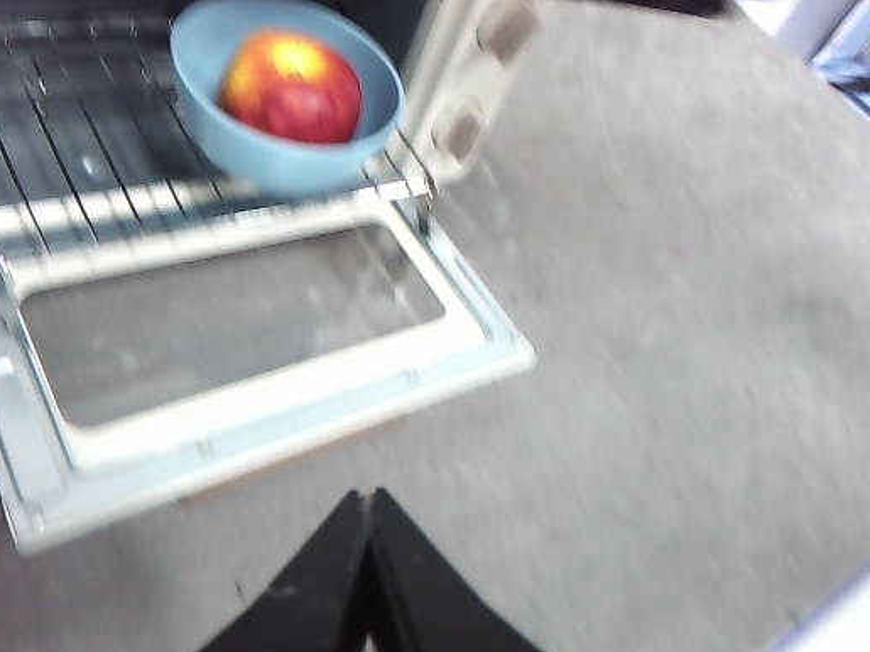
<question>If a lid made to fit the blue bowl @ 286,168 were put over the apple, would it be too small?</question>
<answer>no</answer>
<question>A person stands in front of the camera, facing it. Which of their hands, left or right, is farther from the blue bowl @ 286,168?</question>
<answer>left</answer>
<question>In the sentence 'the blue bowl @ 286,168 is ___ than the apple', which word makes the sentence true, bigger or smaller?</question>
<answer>bigger</answer>
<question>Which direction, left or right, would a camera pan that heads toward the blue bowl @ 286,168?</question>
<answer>left</answer>
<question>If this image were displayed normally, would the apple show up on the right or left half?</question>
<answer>left</answer>
